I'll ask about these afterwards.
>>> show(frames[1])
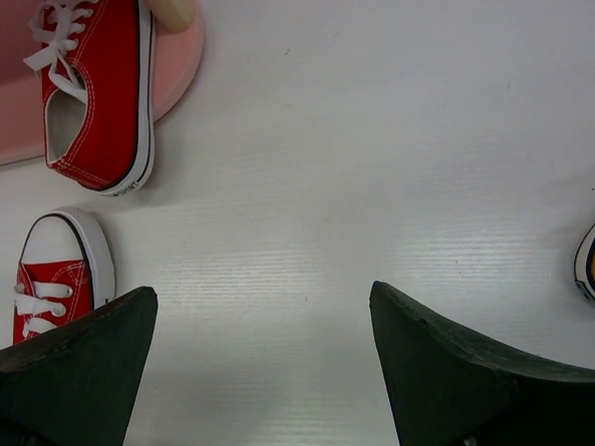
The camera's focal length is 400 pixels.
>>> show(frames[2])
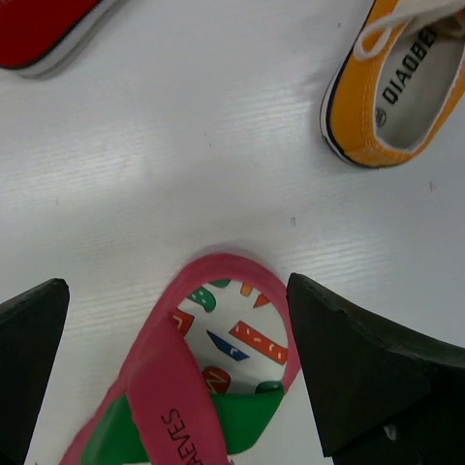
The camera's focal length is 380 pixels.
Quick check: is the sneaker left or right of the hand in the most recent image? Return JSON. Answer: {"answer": "right"}
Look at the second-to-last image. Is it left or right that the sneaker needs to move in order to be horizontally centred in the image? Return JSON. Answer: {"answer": "right"}
